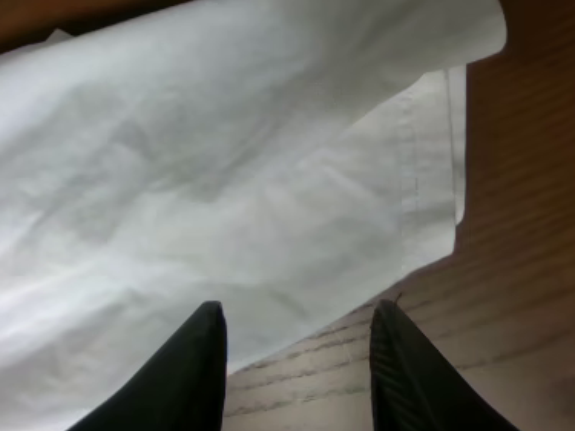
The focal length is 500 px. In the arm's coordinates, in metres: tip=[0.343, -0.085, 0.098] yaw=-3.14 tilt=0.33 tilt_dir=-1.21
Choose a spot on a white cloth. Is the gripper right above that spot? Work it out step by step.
White cloth: at (200, 154)
Spot straight below the gripper: (331, 211)
Error right in the picture ~ -0.053 m
Error up in the picture ~ 0.023 m
Picture right, in the arm's axes = (cos(yaw), sin(yaw)) = (cos(-3.14), sin(-3.14)) = (-1.000, -0.002)
Picture up, in the arm's axes = (-sin(yaw), cos(yaw)) = (0.002, -1.000)
Move = error right * picture right + error up * picture up = -0.053 * (-1.000, -0.002) + 0.023 * (0.002, -1.000) = (0.053, -0.023) m
Goal = tip + move = (0.343, -0.085) + (0.053, -0.023) = (0.396, -0.108) m
Length of the move = sqrt(0.053**2 + (-0.023)**2) = 0.058 m
Lined up (within 0.02 m)? 0.058 >= 0.02, so no
